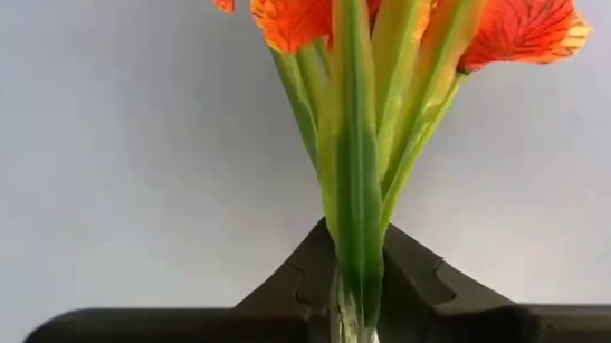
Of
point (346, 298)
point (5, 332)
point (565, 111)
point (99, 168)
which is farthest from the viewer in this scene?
point (5, 332)

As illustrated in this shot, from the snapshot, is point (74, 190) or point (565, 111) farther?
point (74, 190)

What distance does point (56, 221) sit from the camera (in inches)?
5.56

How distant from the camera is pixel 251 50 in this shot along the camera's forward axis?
11.3 cm

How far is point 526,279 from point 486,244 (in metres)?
0.02

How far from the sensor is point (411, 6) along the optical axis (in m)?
0.07

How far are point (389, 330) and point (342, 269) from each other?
0.68 inches

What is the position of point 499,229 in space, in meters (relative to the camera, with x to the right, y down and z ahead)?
(0.069, 0.020, 0.123)

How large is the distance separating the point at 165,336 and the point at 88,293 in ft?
0.47

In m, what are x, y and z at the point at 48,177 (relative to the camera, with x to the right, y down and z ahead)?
(-0.093, 0.002, 0.135)

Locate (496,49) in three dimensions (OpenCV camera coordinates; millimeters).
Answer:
(44, -28, 81)

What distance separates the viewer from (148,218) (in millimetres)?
136

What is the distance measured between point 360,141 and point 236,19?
0.06 metres

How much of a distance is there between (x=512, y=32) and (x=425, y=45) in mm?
20

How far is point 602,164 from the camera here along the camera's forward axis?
0.11 metres

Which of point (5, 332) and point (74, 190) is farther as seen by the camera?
point (5, 332)

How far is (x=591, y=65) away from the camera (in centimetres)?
10.4

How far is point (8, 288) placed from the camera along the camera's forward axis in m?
0.15

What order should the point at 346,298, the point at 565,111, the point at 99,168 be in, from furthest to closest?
1. the point at 99,168
2. the point at 565,111
3. the point at 346,298

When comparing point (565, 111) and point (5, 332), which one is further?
point (5, 332)

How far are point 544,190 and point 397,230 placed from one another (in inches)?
2.50

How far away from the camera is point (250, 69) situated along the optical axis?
0.11 meters

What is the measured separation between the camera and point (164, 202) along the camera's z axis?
0.438 ft
